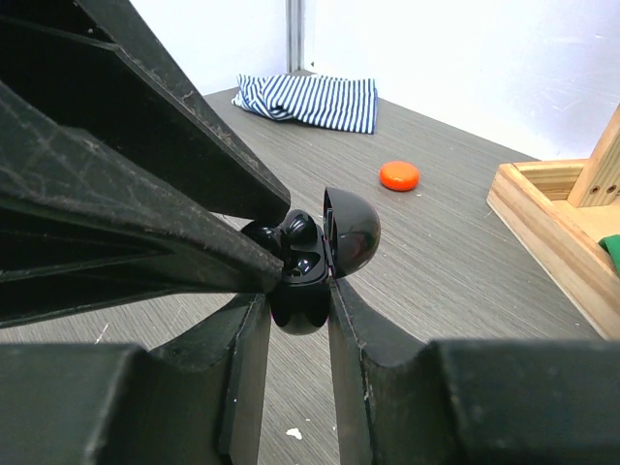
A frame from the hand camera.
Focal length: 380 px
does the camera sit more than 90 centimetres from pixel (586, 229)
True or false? False
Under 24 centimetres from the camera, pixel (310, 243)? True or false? True
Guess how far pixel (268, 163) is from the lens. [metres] 0.527 metres
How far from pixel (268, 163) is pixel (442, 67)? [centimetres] 34.9 centimetres
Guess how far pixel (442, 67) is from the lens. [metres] 0.631 metres
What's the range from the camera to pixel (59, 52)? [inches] 3.0 inches
